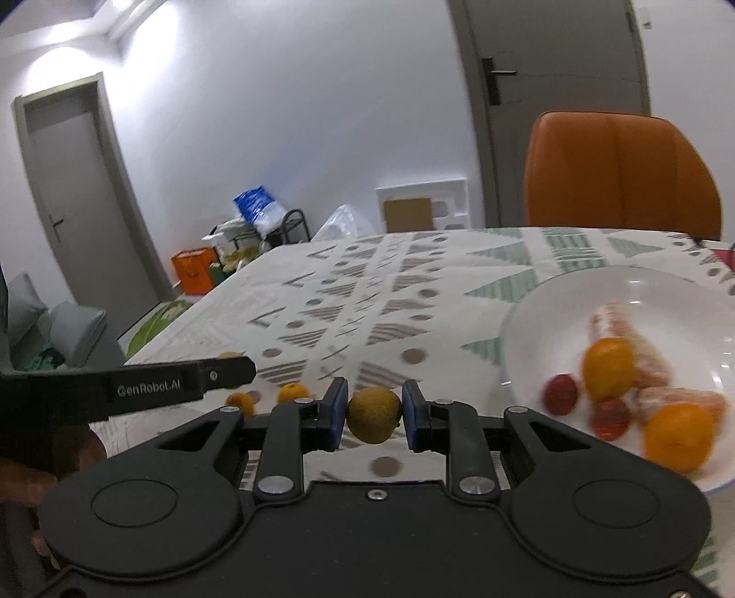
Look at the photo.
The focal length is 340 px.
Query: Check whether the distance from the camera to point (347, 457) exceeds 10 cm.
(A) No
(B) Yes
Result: B
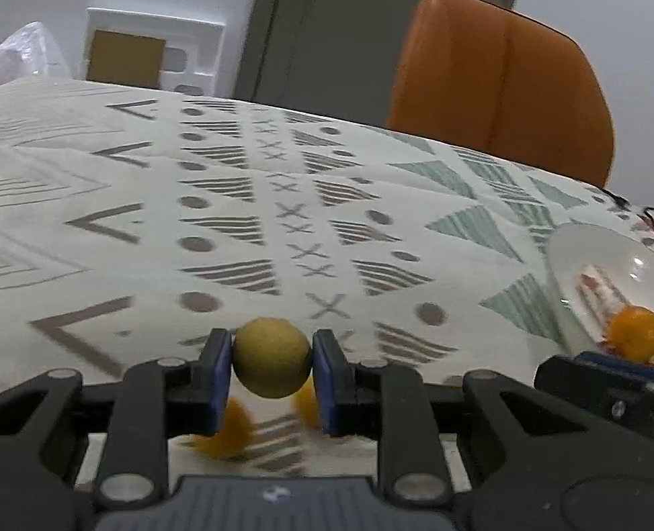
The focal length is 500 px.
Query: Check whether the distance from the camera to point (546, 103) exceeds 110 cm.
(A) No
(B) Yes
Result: A
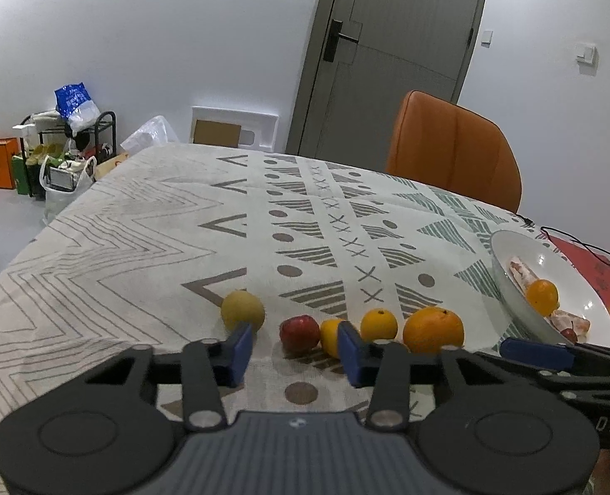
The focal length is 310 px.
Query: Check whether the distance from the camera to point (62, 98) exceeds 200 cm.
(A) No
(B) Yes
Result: A
